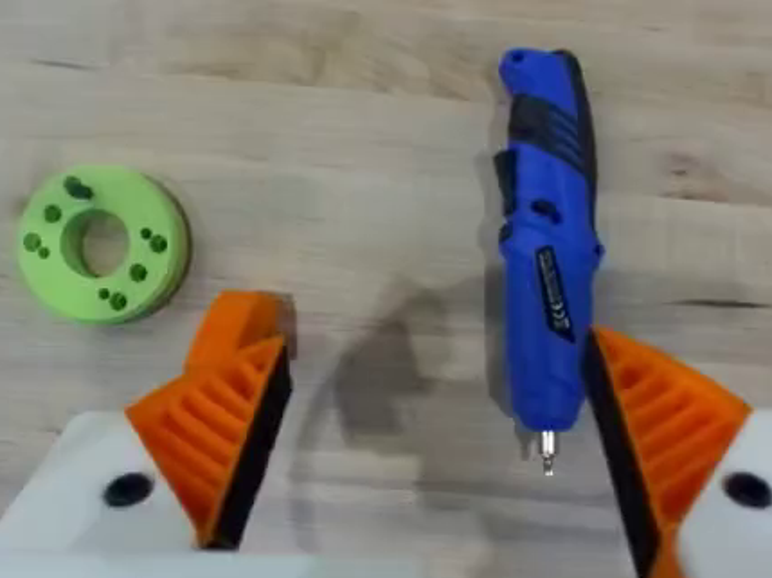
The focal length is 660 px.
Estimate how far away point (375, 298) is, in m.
0.379
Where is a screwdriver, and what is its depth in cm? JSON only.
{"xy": [546, 162], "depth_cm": 34.4}
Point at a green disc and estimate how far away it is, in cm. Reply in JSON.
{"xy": [90, 191], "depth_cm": 36.0}
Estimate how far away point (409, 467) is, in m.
0.377
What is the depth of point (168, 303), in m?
0.379
